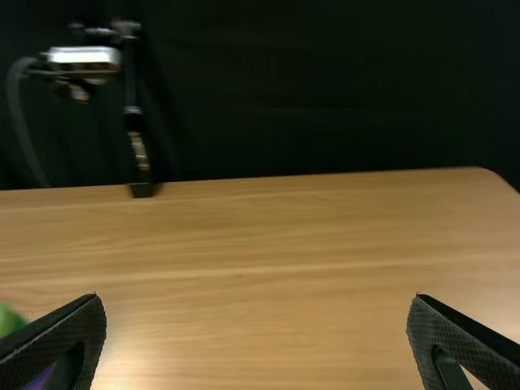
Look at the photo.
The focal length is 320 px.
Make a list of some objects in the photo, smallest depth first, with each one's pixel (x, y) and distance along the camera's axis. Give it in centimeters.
1. silver camera: [101, 59]; 42.4 cm
2. black metal camera mount: [75, 83]; 45.2 cm

